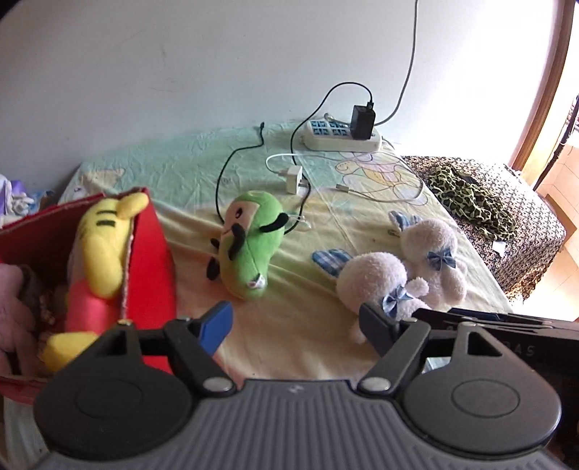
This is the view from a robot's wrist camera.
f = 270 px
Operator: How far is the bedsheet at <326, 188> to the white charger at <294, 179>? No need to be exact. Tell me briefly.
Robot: Estimated: 68 millimetres.
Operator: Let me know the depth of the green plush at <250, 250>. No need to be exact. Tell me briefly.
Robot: The camera is 283 millimetres from the green plush at <250, 250>.
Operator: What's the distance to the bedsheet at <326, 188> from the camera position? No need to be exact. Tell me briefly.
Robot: Approximately 462 millimetres.
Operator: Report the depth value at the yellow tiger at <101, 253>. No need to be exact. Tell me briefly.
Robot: Somewhere near 157 millimetres.
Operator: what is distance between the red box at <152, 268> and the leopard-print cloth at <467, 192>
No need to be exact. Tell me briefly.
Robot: It comes to 757 millimetres.
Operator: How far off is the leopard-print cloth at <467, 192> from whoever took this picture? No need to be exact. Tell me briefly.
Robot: 642 millimetres from the camera.
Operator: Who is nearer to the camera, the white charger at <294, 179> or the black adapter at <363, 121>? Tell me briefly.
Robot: That's the white charger.
